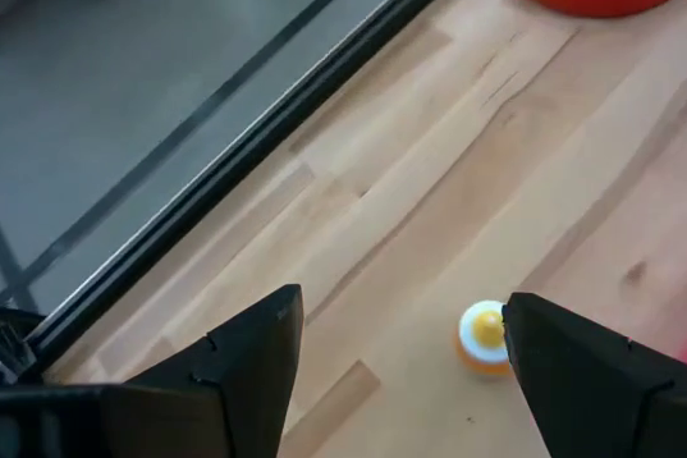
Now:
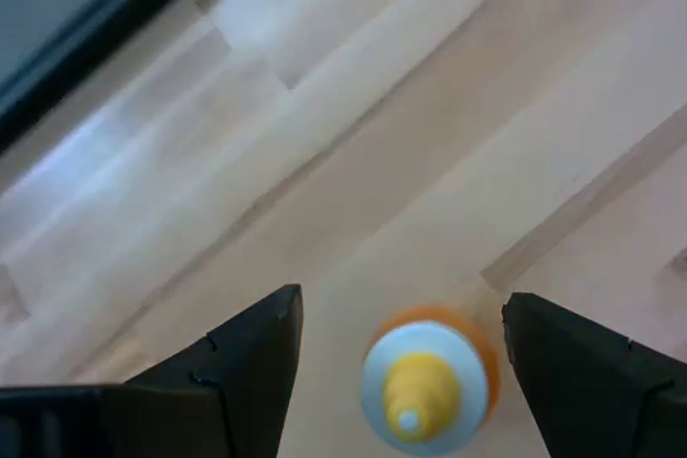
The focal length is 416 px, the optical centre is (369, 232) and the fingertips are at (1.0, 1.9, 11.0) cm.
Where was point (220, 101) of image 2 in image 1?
[311, 211]
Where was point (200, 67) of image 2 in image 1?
[295, 190]
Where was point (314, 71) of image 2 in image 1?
[375, 184]
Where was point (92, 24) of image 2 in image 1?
[220, 174]
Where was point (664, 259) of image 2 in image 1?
[620, 275]
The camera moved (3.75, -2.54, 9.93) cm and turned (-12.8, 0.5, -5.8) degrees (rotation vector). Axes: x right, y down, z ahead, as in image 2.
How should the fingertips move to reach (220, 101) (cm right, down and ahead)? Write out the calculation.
Match in image 1: (311, 211)
Lens distortion: small
Corrected for the turn = (311, 211) rotated by (12.8, -0.5, 5.8) degrees = (312, 109)
Disparity in x = 312 - 220 = 92 px
Pixels from centre = 312 - 369 = -57 px
Depth = (focal length × move right - pixels from centre × move ahead) / disparity = (416 × 3.75 - (-57) × 9.93) / 92 = (1560 - (-566.01)) / 92 = 2126.01 / 92 = 23.1 cm
Right of the camera = (x - centre x) × depth / focal length = (220 - 369) × 23.1 / 416 = -8.3 cm
Down from the camera = (y - centre y) × depth / focal length = (101 - 232) × 23.1 / 416 = -7.3 cm
From the fingertips = (right, down, depth) - fingertips = (-8.3, -7.3, 23.1) - (1.0, 1.9, 11.0) = (-9.3, -9.2, 12.1) cm
Between the fingers? no
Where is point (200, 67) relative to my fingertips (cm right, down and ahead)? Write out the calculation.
Match in image 1: (295, 190)
Lens distortion: small
Corrected for the turn = (295, 190) rotated by (12.8, -0.5, 5.8) degrees = (297, 84)
Disparity in x = 297 - 200 = 97 px
Pixels from centre = 297 - 369 = -72 px
Depth = (focal length × move right - pixels from centre × move ahead) / disparity = (416 × 3.75 - (-72) × 9.93) / 97 = (1560 - (-714.96)) / 97 = 2274.96 / 97 = 23.5 cm
Right of the camera ≈ -9.7 cm
Down from the camera ≈ -9.5 cm
From the fingertips = (right, down, depth) - fingertips = (-9.7, -9.5, 23.5) - (1.0, 1.9, 11.0) = (-10.7, -11.4, 12.5) cm
Between the fingers? no
